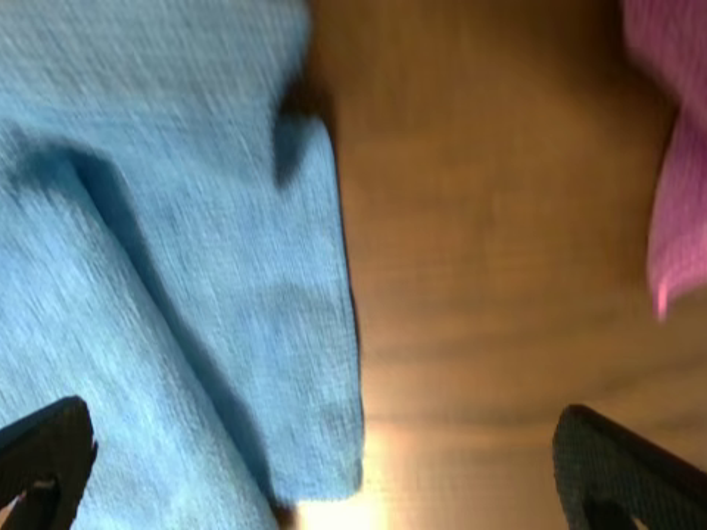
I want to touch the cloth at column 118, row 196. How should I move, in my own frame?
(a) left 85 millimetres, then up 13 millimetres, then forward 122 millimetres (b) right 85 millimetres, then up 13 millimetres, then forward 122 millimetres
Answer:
a
